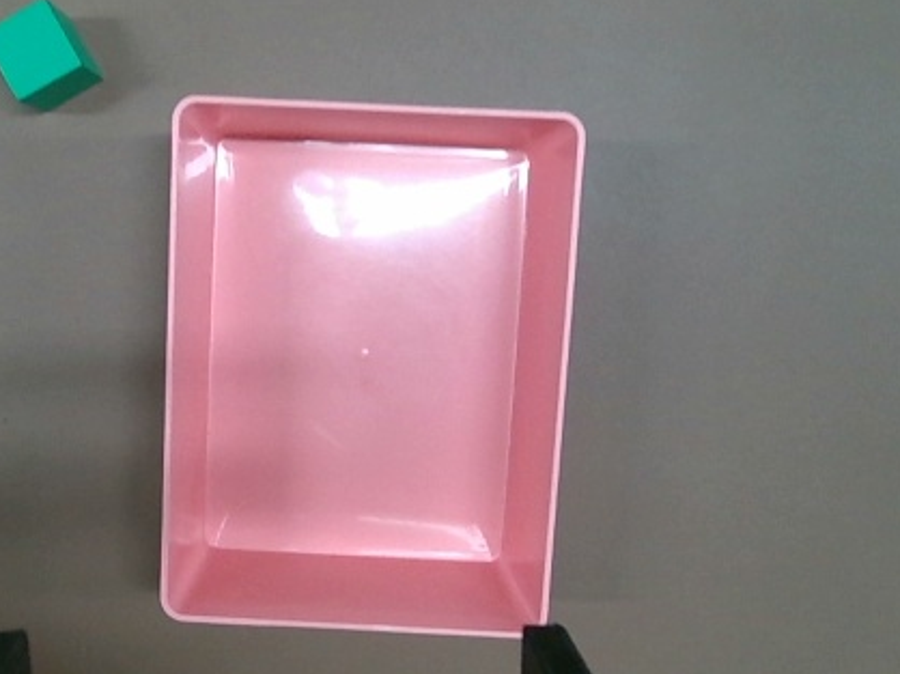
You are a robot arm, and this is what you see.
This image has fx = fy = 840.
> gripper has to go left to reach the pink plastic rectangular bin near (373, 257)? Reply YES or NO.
NO
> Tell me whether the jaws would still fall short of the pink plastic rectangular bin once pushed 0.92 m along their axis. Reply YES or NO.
NO
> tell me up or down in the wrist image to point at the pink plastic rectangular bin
up
